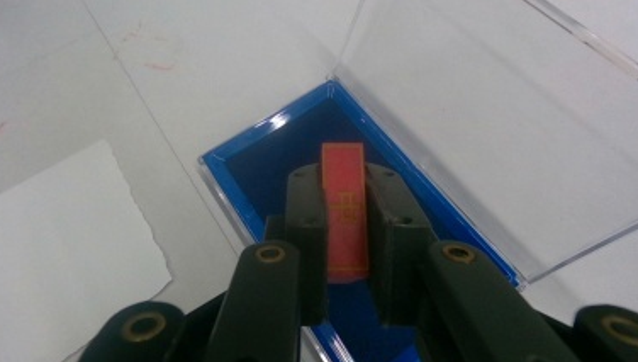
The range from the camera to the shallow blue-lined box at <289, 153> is 7 in.
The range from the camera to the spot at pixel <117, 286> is 7 in.
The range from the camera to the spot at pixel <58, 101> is 9 in.
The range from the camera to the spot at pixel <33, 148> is 8 in.
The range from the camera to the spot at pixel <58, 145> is 8 in.
